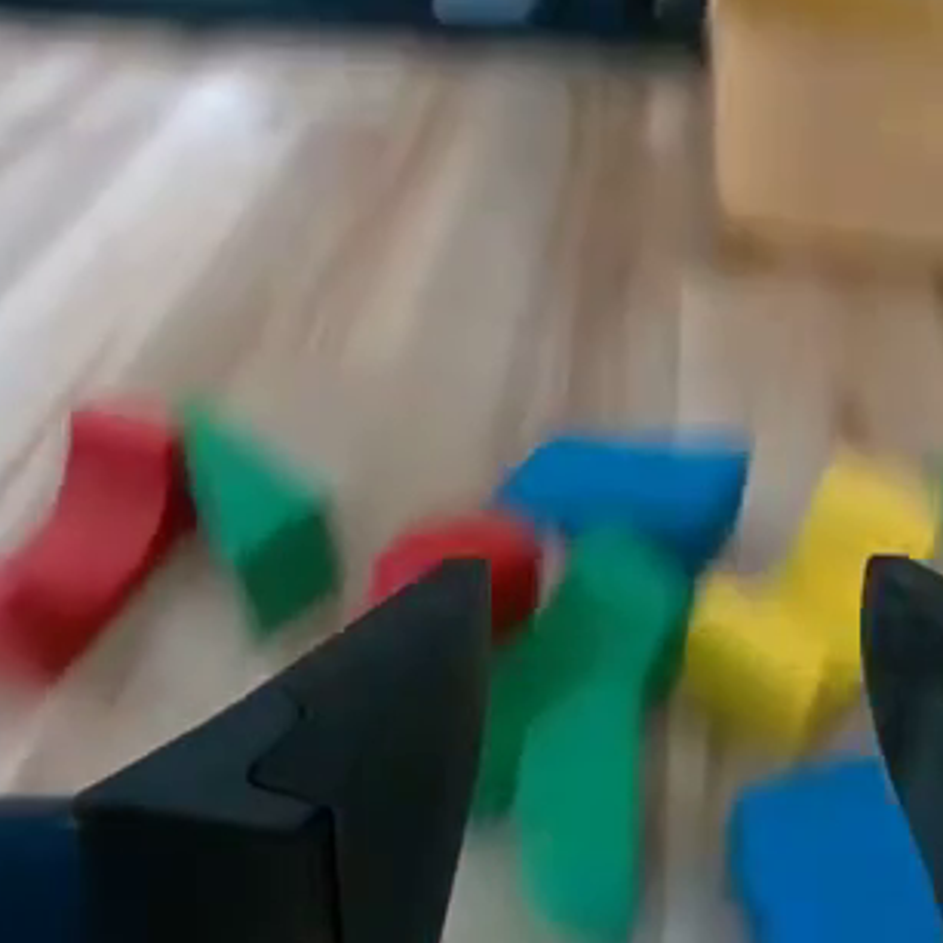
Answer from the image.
(1) A pointer held at the red arch block at (x=26, y=606) should indicate the green block at (x=259, y=502). Which way in the image does it aim horizontally, left or right?
Solution: right
(2) Suppose you trimmed away the left half of the picture. Would most of the blue block at (x=646, y=483) remain?
Solution: yes
(3) From the camera's view, which of the two is not the rightmost: the red arch block at (x=26, y=606) or the green block at (x=259, y=502)?
Solution: the red arch block
(4) Swinging the camera to the left, is the blue block at (x=646, y=483) lost from view earlier or later than the middle of the current shot?
Solution: earlier
